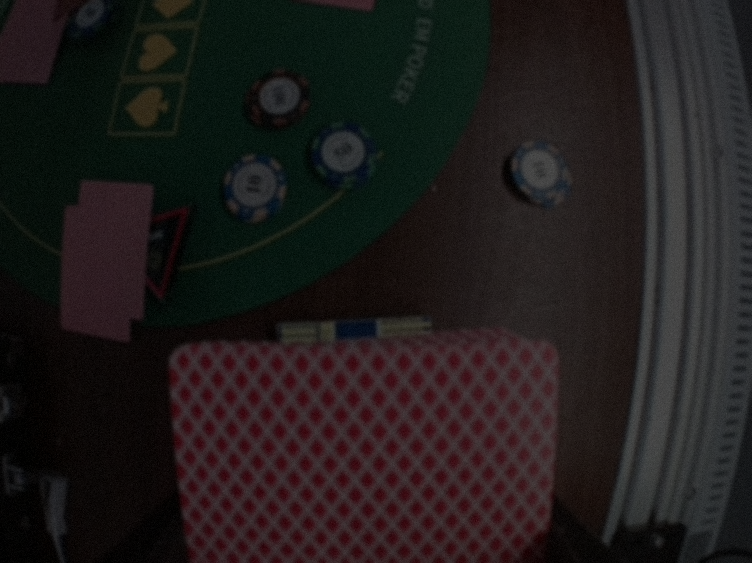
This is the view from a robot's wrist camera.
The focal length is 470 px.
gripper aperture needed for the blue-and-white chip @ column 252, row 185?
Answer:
0.041 m
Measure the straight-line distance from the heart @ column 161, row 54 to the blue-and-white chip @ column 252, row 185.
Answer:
0.133 m
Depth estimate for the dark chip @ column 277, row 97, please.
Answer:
0.286 m
